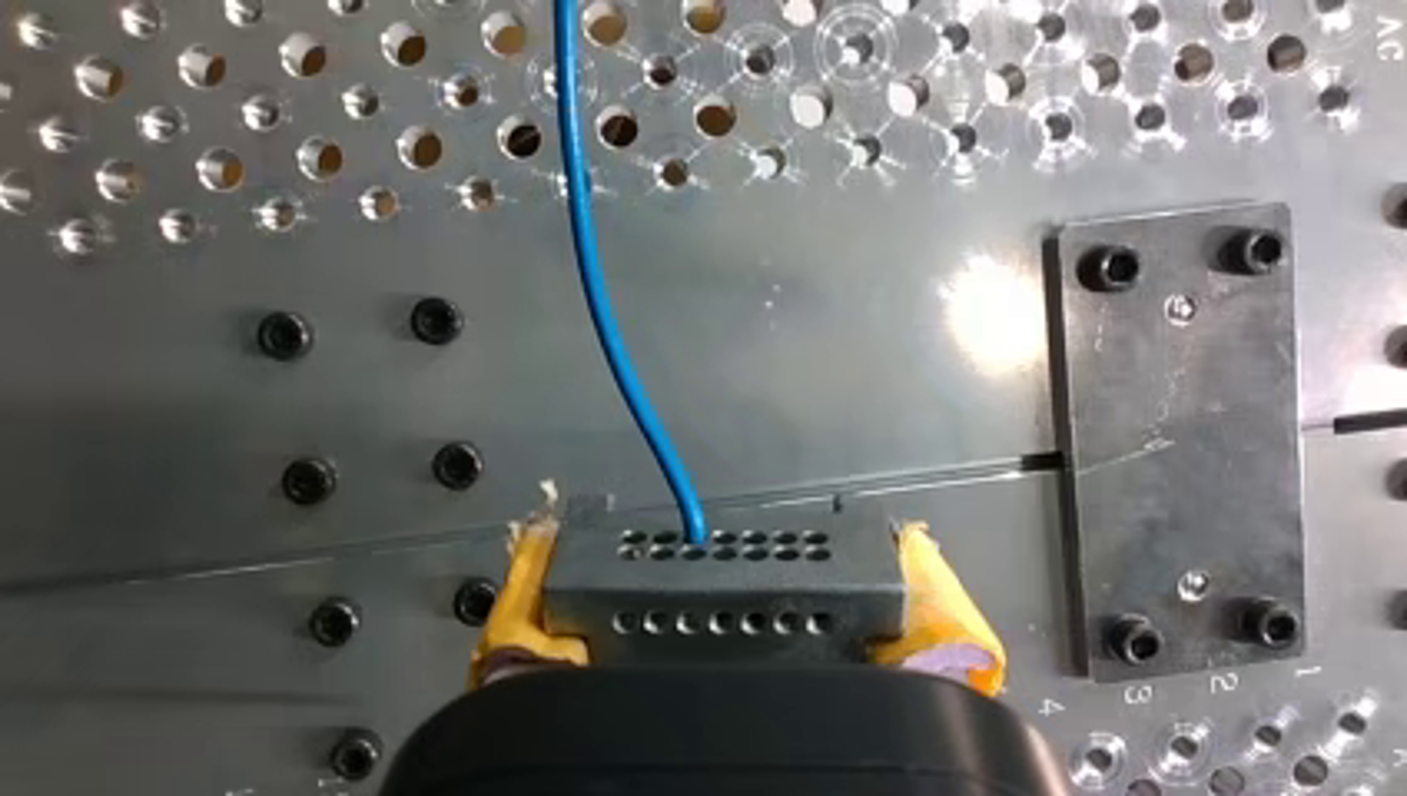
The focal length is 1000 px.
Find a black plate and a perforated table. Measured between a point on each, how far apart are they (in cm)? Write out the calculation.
Black plate: at (1176, 439), depth ≈ 21.4 cm
Perforated table: at (200, 432), depth ≈ 20.8 cm
Offset across the image ≈ 20.5 cm
Depth offset = 21.4 - 20.8 = 0.6 cm
Straight-line distance = √(offset across the image² + depth offset²) = √(20.5² + 0.6²) = 20.5 cm
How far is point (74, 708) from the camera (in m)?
0.214
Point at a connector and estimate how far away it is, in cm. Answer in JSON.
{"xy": [721, 575], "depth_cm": 11.3}
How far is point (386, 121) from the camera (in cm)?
20.2
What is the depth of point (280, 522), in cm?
21.1
